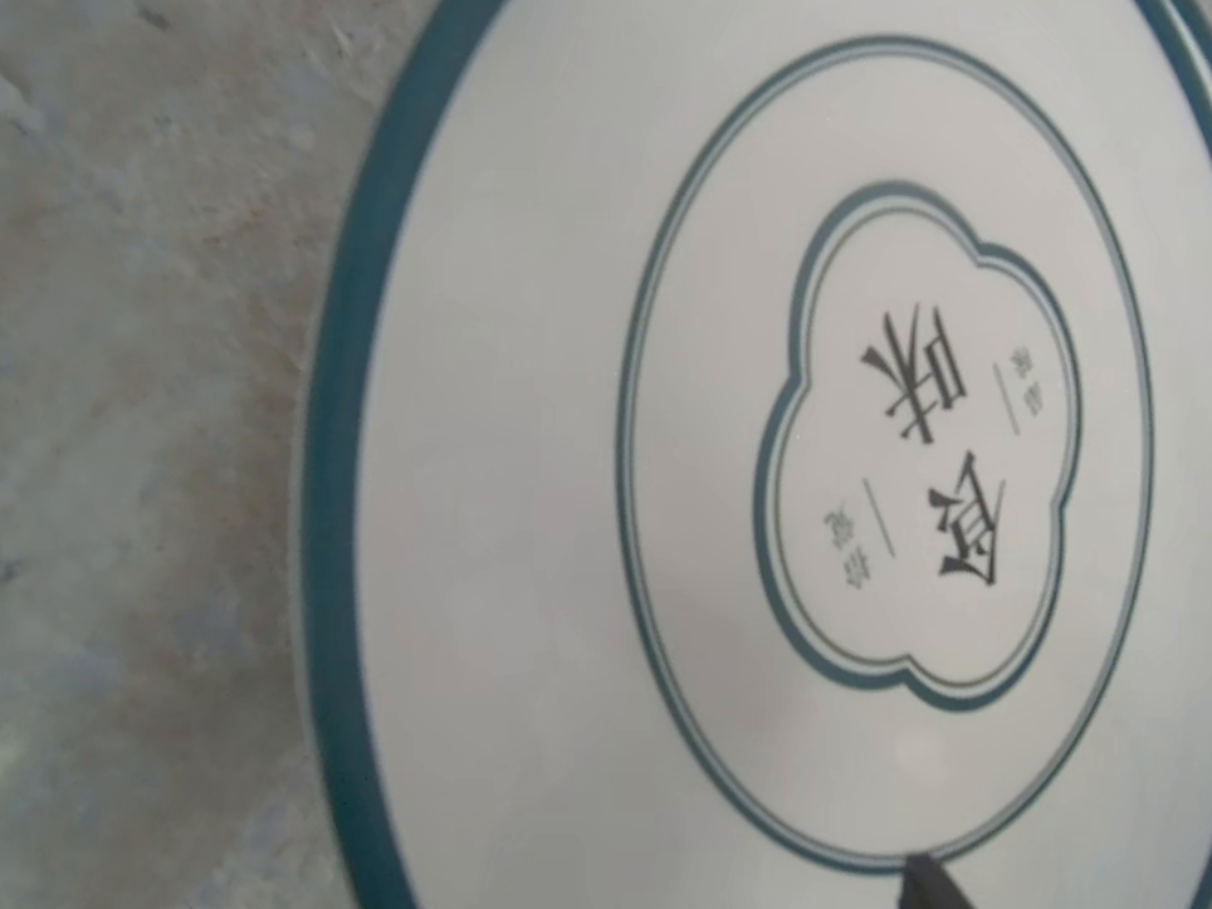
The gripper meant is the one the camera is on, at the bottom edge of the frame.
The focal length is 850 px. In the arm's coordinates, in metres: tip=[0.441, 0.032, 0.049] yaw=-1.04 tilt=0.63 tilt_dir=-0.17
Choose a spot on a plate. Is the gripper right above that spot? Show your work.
Plate: at (800, 464)
Where the gripper would land: (616, 844)
Error right in the picture: about 0.031 m
Error up in the picture: about 0.045 m
Picture right, in the arm's axes = (cos(yaw), sin(yaw)) = (cos(-1.04), sin(-1.04)) = (0.506, -0.862)
Picture up, in the arm's axes = (-sin(yaw), cos(yaw)) = (0.862, 0.506)
Move = error right * picture right + error up * picture up = 0.031 * (0.506, -0.862) + 0.045 * (0.862, 0.506) = (0.054, -0.004) m
Goal = tip + move = (0.441, 0.032) + (0.054, -0.004) = (0.495, 0.028) m
Length of the move = sqrt(0.054^2 + (-0.004)^2) = 0.054 m
Lined up (within 0.02 m)? 0.054 >= 0.02, so no
